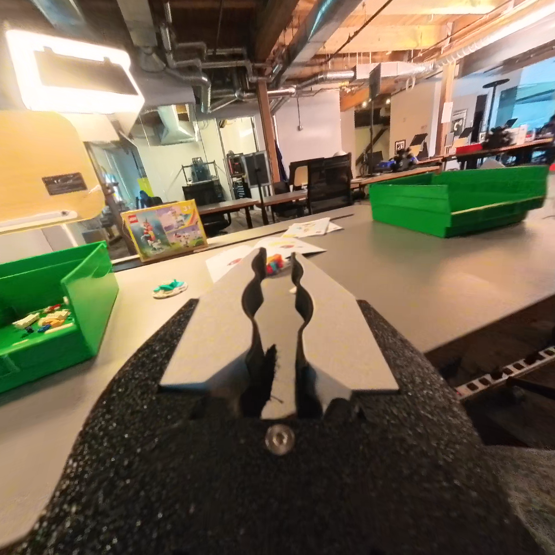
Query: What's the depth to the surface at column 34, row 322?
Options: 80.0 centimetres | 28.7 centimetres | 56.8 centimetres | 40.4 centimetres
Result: 40.4 centimetres
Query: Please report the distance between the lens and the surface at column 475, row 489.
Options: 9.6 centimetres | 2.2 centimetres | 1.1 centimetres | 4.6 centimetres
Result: 4.6 centimetres
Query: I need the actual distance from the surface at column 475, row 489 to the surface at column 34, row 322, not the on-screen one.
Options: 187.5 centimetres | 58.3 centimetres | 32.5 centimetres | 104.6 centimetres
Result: 58.3 centimetres
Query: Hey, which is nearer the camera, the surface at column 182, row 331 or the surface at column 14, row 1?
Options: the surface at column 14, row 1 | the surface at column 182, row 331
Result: the surface at column 182, row 331
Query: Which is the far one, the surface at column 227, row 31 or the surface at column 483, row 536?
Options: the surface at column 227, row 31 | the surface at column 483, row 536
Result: the surface at column 227, row 31
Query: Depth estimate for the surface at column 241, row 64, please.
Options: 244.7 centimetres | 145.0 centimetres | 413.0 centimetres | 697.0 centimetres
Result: 413.0 centimetres
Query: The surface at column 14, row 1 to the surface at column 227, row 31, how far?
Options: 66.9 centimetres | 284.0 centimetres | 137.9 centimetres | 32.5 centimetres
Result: 284.0 centimetres
